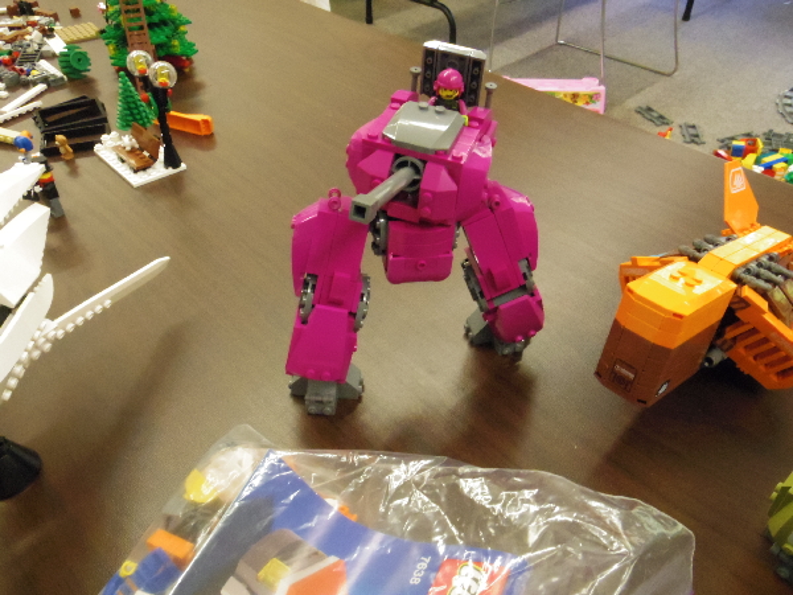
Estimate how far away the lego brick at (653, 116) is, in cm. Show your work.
Opposite edges: (637, 106), (668, 126)
Real span ≈ 12.5 cm
Span in the image = sqrt((668 - 637)^2 + (126 - 106)^2) = 37 px
Focal length ≈ 690 px
Distance from the camera = focal length * real span / span in the image = 690 * 12.5 / 37 = 233.1 cm
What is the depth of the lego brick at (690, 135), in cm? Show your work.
Opposite edges: (679, 124), (704, 143)
Real span ≈ 10.3 cm
Span in the image = sqrt((704 - 679)^2 + (143 - 124)^2) = 31 px
Distance from the camera = focal length * real span / span in the image = 690 * 10.3 / 31 = 229.3 cm
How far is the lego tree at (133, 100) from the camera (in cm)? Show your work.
Opposite edges: (124, 71), (124, 130)
Real span ≈ 5.4 cm
Span in the image = 130 - 71 = 59 px
Distance from the camera = focal length * real span / span in the image = 690 * 5.4 / 59 = 63.2 cm
